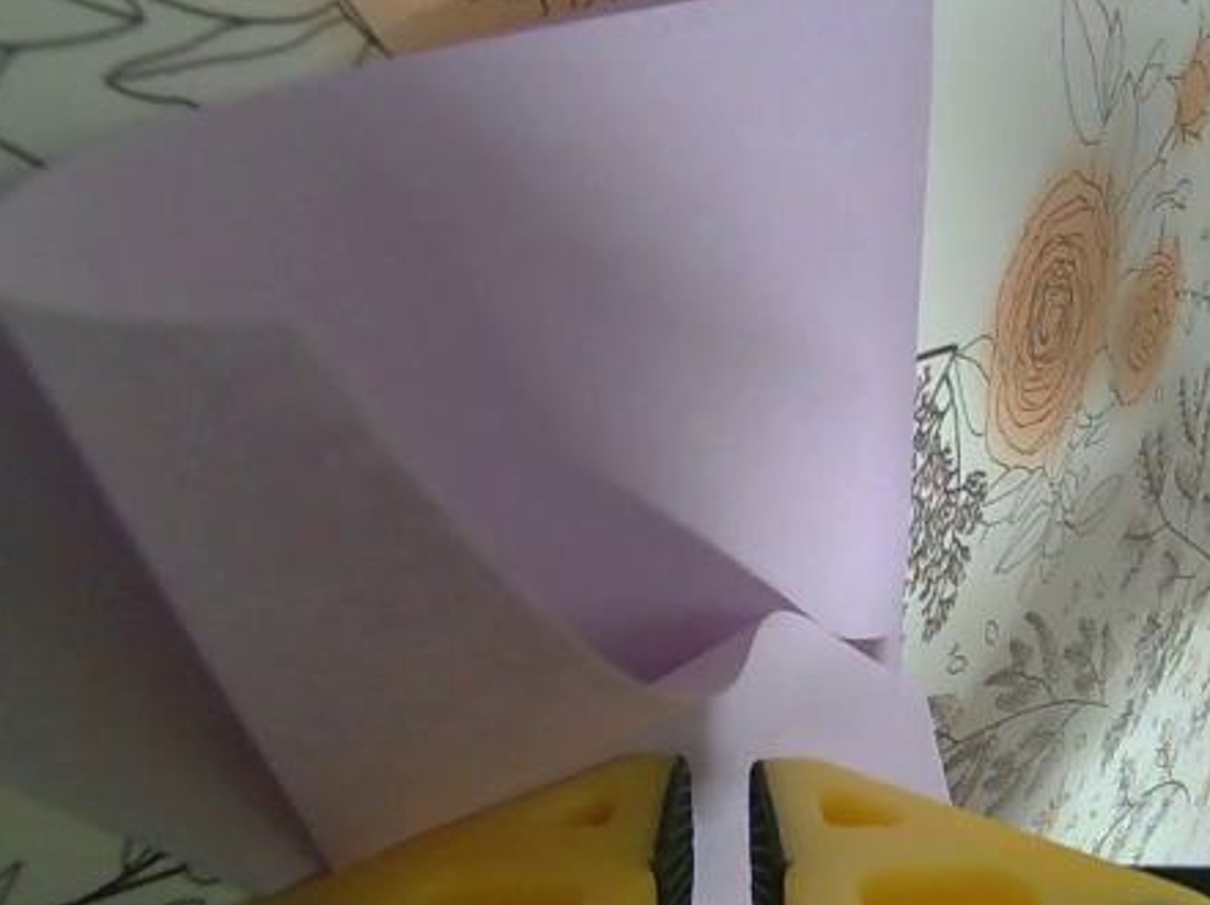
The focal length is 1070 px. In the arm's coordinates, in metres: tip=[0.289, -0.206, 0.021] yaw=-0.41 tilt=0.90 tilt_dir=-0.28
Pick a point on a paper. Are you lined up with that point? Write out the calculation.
Paper: pixel (476, 371)
Spot straight below the gripper: (686, 785)
Offset right in the image ≈ -0.014 m
Offset up in the image ≈ 0.042 m
Image right, in the arm's axes = (cos(yaw), sin(yaw)) = (cos(-0.41), sin(-0.41)) = (0.917, -0.399)
Image up, in the arm's axes = (-sin(yaw), cos(yaw)) = (0.399, 0.917)
Move = offset right × image right + offset up × image up = -0.014 × (0.917, -0.399) + 0.042 × (0.399, 0.917) = (0.004, 0.044) m
Goal = tip + move = (0.289, -0.206) + (0.004, 0.044) = (0.293, -0.162) m
Distance to move = √(0.004² + 0.044²) = 0.044 m
Lined up (within 0.02 m)? 0.044 ≥ 0.02, so no
